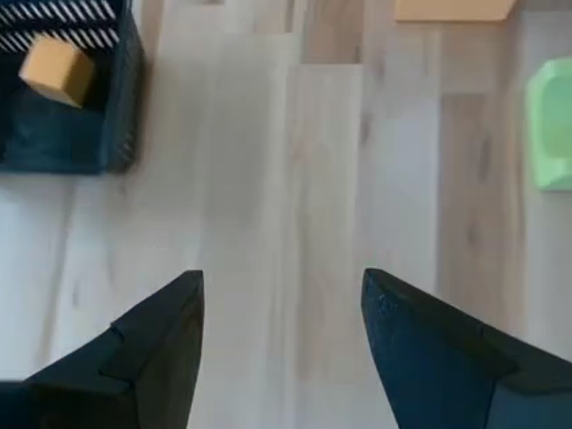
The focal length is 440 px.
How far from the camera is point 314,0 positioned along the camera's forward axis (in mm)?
281

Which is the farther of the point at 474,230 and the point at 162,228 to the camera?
the point at 162,228

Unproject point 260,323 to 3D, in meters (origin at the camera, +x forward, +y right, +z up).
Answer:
(0.249, -0.015, -0.062)

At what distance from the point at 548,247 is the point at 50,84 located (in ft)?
0.971

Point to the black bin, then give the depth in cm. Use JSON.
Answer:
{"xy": [2, 83], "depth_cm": 29.7}

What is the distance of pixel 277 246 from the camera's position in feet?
0.839

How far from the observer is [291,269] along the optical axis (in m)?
0.253

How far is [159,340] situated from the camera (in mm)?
68

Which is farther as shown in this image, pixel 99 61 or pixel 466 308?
pixel 99 61

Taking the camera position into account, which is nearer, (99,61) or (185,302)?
(185,302)

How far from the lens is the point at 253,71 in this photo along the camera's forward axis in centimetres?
27.8

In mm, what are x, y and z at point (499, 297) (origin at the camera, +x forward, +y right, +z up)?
(238, 110, -44)

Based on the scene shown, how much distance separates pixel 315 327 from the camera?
245mm

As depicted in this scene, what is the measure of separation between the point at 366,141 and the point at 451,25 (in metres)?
0.087

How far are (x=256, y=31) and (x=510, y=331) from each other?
0.228 m

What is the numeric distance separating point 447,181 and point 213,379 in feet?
0.563

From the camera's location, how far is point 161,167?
27.3 cm

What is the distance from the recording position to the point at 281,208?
0.260m
